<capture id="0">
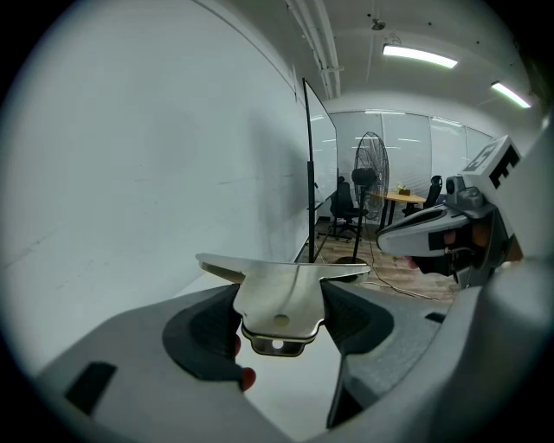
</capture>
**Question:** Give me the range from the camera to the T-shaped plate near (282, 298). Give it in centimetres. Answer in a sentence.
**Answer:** The T-shaped plate near (282, 298) sits about 8.3 centimeters away.

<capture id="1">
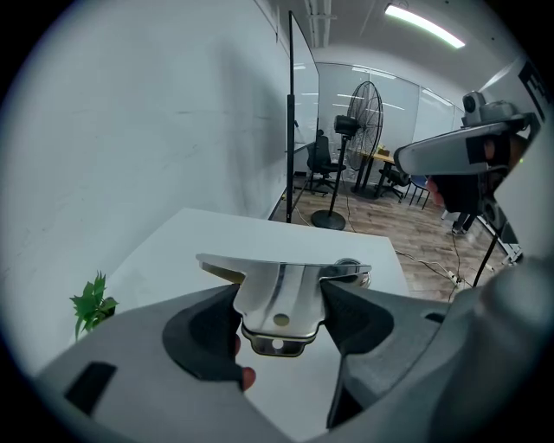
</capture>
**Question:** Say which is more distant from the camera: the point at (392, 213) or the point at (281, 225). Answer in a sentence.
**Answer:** I'd go with the point at (392, 213).

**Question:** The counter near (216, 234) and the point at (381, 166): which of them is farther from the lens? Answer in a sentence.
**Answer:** The point at (381, 166) sits farther back.

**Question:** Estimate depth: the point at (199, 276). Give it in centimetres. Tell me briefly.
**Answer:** Close to 20.1 centimeters.

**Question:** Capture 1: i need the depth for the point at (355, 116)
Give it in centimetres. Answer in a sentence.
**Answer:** I'd say 87.6 centimeters.

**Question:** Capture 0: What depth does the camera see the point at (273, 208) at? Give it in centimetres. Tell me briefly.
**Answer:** About 103.5 centimeters from the camera.

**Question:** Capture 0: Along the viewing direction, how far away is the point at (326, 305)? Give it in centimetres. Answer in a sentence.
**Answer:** The depth is 7.9 centimeters.

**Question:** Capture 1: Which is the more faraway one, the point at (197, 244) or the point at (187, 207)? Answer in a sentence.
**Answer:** I'd go with the point at (187, 207).

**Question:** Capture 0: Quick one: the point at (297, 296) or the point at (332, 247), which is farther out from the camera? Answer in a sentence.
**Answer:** The point at (332, 247) is the farther one.

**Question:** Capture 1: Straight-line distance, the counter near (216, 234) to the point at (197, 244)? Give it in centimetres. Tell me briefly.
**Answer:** Looks like 5.0 centimeters.

